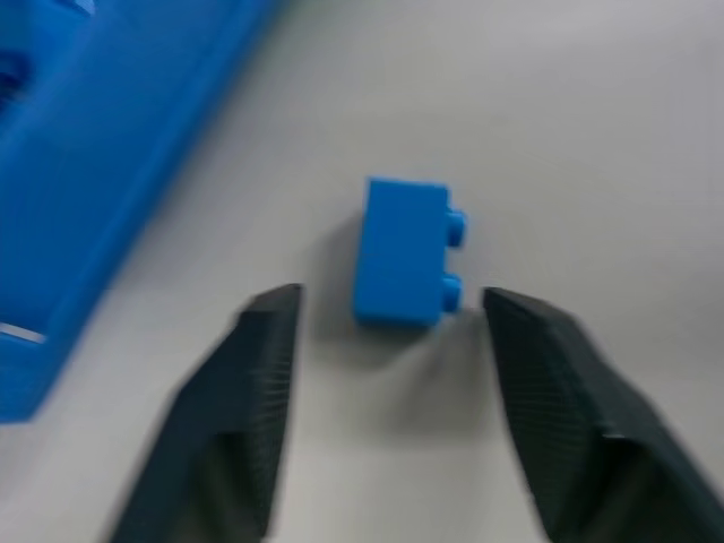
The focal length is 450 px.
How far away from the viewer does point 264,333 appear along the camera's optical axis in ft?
0.258

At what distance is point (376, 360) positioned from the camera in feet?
0.353

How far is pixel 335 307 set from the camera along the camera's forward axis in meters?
0.112

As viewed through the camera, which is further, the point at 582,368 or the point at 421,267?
the point at 421,267

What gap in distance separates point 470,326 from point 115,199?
0.280ft

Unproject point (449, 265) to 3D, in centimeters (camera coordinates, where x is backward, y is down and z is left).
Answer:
(-11.2, -0.2, -2.2)

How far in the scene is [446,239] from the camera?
9.8 cm

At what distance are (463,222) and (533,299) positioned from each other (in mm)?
23

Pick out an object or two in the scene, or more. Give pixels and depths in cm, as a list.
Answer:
- block (403, 255): 9.8 cm

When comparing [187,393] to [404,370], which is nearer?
[187,393]

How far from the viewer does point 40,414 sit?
0.097m

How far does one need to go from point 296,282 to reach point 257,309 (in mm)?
28

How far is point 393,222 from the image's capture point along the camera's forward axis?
0.328 feet

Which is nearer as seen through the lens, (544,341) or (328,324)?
(544,341)

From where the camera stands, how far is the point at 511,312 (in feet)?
0.307

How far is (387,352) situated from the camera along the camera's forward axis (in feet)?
0.354

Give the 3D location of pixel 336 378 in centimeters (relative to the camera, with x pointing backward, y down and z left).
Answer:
(-10.7, 2.5, 0.6)

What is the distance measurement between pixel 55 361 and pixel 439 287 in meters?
0.084
